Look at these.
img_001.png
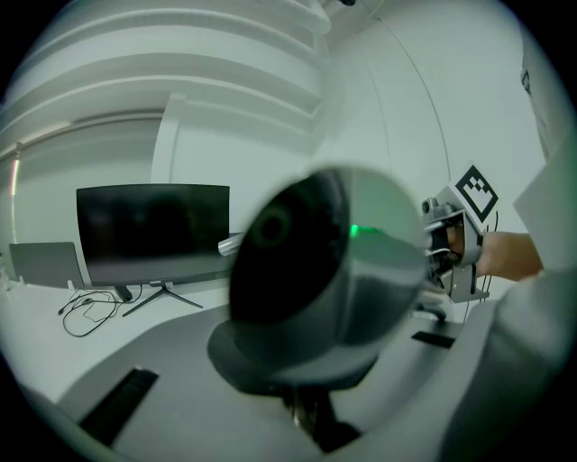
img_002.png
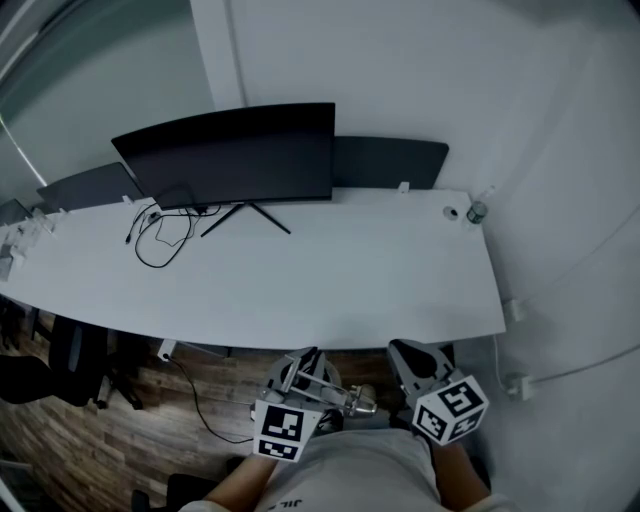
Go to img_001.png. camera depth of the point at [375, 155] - 65.5 cm
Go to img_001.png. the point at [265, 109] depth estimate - 71.0 cm
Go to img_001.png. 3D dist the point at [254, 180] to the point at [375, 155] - 71.9 cm
